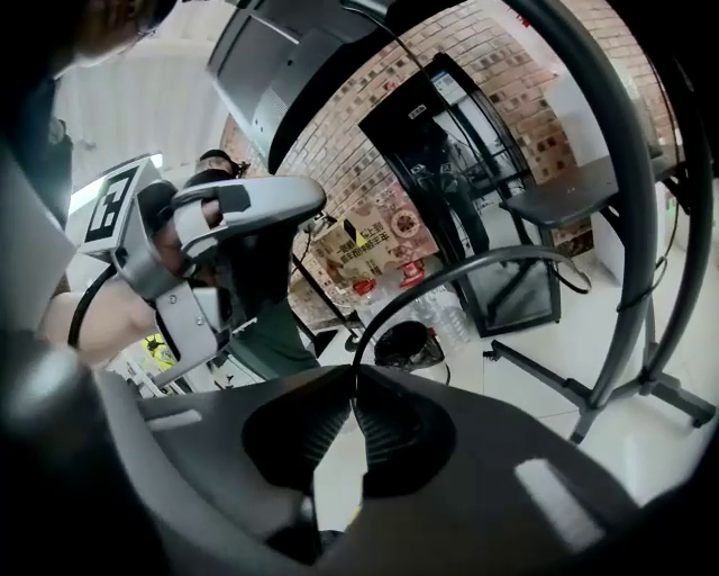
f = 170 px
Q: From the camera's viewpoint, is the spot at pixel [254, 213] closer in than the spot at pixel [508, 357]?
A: yep
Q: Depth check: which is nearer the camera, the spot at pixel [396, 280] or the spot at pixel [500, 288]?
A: the spot at pixel [500, 288]
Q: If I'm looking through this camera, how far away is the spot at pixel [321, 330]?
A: about 199.8 centimeters
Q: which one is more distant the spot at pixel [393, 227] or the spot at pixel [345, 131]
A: the spot at pixel [345, 131]
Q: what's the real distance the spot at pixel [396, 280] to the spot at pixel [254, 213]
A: about 68.4 centimeters
